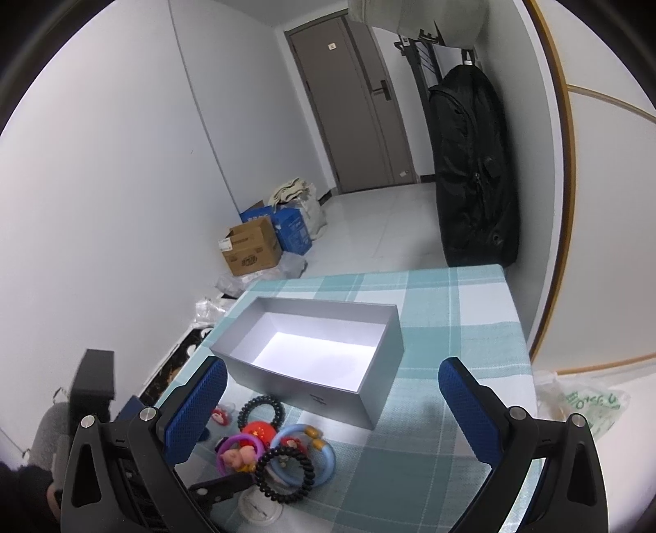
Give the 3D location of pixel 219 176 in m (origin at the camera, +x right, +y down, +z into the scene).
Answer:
(-0.656, -0.614, 1.244)

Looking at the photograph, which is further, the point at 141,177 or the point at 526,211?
the point at 141,177

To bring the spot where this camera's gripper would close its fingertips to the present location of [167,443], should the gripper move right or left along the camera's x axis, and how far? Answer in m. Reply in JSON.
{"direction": "left", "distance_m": 0.050}

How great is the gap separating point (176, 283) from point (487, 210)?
1208mm

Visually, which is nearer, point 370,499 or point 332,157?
point 370,499

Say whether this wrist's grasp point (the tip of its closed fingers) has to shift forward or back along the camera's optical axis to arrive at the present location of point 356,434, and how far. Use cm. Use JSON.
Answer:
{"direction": "forward", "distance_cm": 6.0}

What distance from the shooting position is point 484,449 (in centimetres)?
5.7

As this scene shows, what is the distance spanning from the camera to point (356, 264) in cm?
130.0

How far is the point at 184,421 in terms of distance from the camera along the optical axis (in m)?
0.06

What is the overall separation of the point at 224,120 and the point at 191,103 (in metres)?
0.28

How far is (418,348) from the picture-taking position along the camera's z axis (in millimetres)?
250

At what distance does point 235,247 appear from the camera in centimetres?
118.5

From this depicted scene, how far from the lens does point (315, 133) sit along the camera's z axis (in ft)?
7.31

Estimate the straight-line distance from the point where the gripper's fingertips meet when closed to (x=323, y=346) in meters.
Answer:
0.17

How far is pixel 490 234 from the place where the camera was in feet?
1.27

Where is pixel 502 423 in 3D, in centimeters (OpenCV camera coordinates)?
(5.1, 4.2, 5.5)

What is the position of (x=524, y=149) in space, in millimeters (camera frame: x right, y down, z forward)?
(309, -220, 278)

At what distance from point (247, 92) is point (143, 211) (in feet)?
3.97

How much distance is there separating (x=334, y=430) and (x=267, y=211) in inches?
51.94

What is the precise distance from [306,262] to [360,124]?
159.6cm

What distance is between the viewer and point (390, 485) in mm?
142

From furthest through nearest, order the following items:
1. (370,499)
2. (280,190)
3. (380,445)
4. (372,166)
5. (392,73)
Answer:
(372,166)
(392,73)
(280,190)
(380,445)
(370,499)

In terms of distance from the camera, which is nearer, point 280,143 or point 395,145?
point 280,143

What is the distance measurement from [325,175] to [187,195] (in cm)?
173.2

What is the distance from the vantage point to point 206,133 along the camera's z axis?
1113 millimetres

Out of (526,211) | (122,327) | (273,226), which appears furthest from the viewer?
(273,226)

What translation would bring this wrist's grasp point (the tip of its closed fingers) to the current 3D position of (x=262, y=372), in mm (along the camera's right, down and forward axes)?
(-63, 40, 76)
